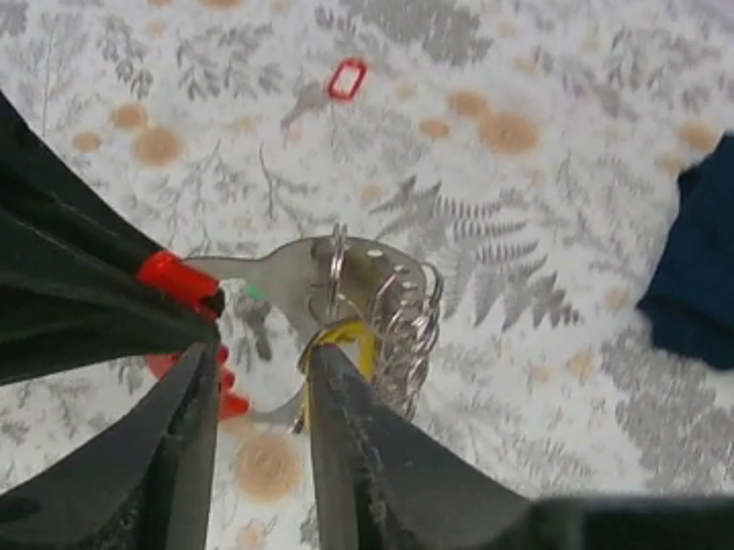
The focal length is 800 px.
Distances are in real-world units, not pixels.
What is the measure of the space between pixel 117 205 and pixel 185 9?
218 millimetres

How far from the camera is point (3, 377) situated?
0.224 meters

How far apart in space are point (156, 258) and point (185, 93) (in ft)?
1.438

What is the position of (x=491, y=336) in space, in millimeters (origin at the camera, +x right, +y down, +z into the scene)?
(78, 39, 522)

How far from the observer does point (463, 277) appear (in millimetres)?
546

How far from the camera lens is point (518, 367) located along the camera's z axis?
0.512 m

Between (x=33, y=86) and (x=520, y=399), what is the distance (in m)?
0.439

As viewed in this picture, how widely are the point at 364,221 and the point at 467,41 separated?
0.208 meters

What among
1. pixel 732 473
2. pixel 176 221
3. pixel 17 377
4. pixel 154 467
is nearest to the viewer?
pixel 154 467

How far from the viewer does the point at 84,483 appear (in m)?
0.081

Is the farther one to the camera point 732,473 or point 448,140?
point 448,140

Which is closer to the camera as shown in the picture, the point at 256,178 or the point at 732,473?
the point at 732,473

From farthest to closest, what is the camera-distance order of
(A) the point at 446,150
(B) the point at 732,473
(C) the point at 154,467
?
(A) the point at 446,150
(B) the point at 732,473
(C) the point at 154,467

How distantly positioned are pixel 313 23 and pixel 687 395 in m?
0.407

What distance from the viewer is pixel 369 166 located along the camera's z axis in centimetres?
59.2

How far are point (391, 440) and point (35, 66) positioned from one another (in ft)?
2.051

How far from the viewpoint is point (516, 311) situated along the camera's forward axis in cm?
53.4

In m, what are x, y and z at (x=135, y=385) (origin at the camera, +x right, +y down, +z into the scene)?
(-0.143, 0.068, 0.483)

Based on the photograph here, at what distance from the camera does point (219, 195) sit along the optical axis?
568mm

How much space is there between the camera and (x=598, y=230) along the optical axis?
57.5 centimetres

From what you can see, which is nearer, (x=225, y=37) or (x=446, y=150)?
(x=446, y=150)

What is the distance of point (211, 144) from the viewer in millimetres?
593

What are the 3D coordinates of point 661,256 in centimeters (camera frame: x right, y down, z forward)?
(19.1, -1.2, 54.9)
